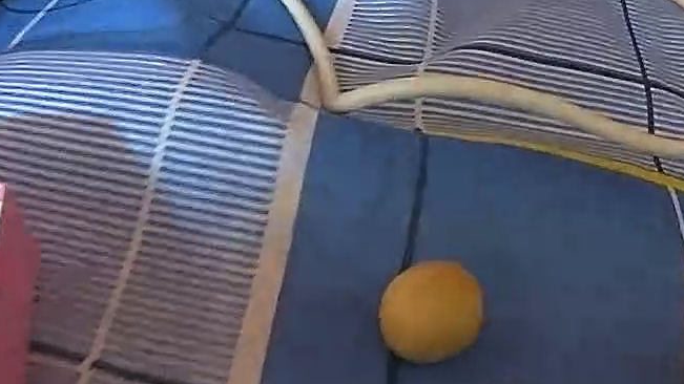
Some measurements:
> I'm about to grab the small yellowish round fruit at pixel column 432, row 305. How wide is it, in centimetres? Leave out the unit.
2.6
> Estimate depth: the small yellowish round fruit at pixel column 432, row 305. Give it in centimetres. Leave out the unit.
16.1
